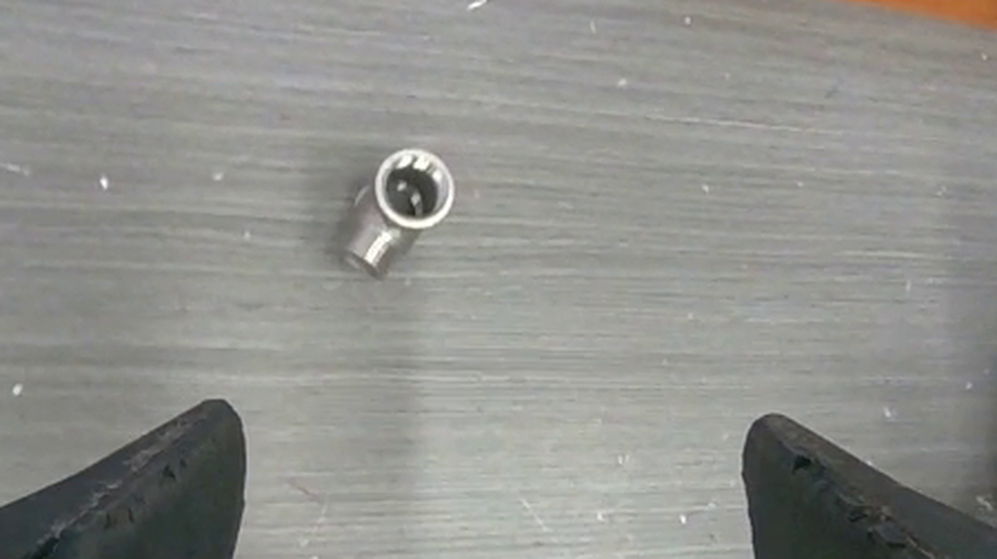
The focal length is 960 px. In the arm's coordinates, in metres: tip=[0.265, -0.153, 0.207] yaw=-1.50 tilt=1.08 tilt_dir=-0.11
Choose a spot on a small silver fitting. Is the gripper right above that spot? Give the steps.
Small silver fitting: at (403, 202)
Spot straight below the gripper: (316, 466)
Offset right in the picture ~ 0.021 m
Offset up in the picture ~ 0.086 m
Picture right, in the arm's axes = (cos(yaw), sin(yaw)) = (cos(-1.50), sin(-1.50)) = (0.071, -0.997)
Picture up, in the arm's axes = (-sin(yaw), cos(yaw)) = (0.997, 0.071)
Move = offset right * picture right + offset up * picture up = 0.021 * (0.071, -0.997) + 0.086 * (0.997, 0.071) = (0.087, -0.015) m
New position = tip + move = (0.265, -0.153) + (0.087, -0.015) = (0.352, -0.168) m
Length of the move = sqrt(0.087**2 + (-0.015)**2) = 0.088 m
Lined up (within 0.02 m)? 0.088 >= 0.02, so no
